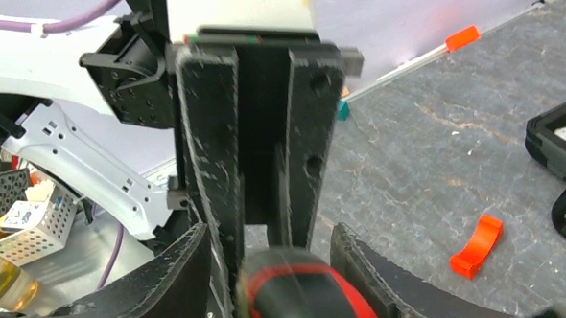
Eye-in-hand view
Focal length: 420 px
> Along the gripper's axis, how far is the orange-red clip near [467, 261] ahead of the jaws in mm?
152
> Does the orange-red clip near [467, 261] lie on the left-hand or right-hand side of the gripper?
right
